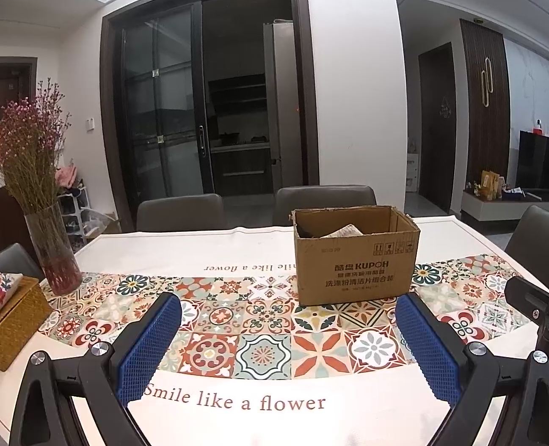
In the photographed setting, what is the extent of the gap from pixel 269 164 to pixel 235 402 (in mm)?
3429

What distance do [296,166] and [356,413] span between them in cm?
162.9

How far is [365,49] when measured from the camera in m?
1.274

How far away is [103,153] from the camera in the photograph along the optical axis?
1.649 metres

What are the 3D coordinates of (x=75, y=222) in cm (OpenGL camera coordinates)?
(-162.2, -0.4, -165.9)

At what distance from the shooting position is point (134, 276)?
25.07 inches

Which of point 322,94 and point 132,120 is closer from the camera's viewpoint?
point 322,94

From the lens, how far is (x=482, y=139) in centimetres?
199.7

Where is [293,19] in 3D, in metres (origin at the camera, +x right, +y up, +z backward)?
(0.105, 1.307, -1.292)

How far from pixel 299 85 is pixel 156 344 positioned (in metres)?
1.659

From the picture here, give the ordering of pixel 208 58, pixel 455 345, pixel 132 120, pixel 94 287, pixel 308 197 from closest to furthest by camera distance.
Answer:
pixel 455 345, pixel 94 287, pixel 308 197, pixel 132 120, pixel 208 58

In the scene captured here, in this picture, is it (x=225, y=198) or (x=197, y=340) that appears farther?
(x=225, y=198)

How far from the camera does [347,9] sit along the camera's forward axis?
1173 mm

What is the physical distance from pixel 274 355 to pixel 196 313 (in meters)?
0.197

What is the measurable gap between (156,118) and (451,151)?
10.056 feet

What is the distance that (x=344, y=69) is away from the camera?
52.83 inches

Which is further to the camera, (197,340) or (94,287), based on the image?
(94,287)

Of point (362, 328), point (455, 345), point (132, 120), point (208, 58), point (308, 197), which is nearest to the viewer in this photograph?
point (455, 345)

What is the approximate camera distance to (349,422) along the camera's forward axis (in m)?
0.255

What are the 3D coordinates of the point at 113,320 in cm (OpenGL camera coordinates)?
(-35.7, -21.5, -46.5)

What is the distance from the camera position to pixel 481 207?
75.32 inches

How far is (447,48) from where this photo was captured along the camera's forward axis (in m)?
2.011

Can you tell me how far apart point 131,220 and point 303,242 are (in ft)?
6.432
